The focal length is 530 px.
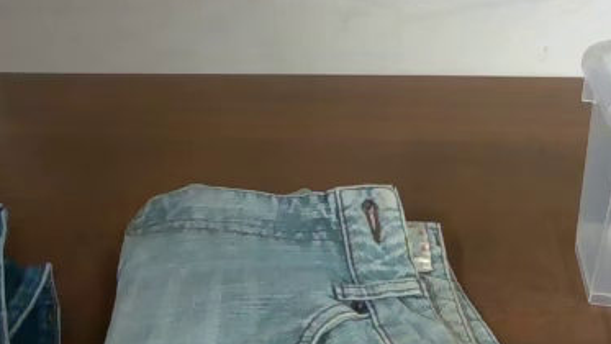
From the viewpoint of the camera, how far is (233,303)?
28.4 centimetres

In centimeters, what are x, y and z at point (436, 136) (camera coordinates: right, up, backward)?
(12.5, 3.3, -49.4)

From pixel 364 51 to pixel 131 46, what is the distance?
0.914 ft

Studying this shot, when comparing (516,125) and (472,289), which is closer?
(472,289)

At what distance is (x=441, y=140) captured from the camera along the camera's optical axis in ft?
1.60

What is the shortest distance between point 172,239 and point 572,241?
0.27 metres

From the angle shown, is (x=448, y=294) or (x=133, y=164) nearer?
(x=448, y=294)

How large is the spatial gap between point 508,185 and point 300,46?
12.32 inches

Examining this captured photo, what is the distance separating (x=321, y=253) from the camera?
1.026 feet

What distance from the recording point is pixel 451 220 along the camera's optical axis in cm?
38.9

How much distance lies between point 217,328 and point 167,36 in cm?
46.3

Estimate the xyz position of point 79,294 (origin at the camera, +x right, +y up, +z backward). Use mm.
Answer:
(-146, -80, -368)

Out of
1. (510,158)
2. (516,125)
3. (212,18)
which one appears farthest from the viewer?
(212,18)

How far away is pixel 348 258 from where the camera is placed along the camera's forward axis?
0.31 m

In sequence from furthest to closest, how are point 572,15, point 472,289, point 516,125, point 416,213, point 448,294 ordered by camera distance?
1. point 572,15
2. point 516,125
3. point 416,213
4. point 472,289
5. point 448,294

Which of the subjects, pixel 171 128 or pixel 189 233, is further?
pixel 171 128

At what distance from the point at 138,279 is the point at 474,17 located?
444 millimetres

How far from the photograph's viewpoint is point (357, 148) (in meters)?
0.49

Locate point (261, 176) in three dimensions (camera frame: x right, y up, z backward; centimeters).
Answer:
(-3.6, -0.4, -46.6)

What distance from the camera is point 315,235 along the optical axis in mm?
323

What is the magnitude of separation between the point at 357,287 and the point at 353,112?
0.29m

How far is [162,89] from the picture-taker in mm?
640

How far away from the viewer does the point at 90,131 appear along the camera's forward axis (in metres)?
0.57
